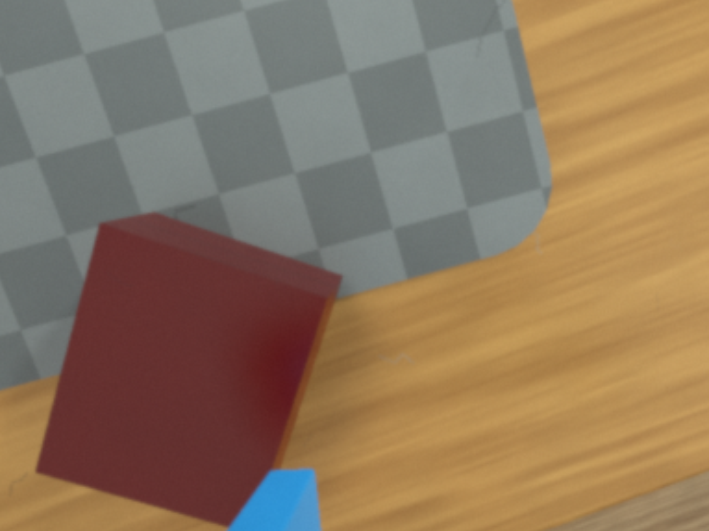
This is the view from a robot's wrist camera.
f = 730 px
Q1. how far apart the spot at <630, 298> and the block at <184, 367>
Measure in millimeters.
A1. 100 millimeters

Q2. What's the camera depth reading for the block at <184, 367>, in millimeters?
A2. 147 millimeters

Q3. depth from camera for the spot at <426, 474>
Measure in millimeters.
A3. 176 millimeters

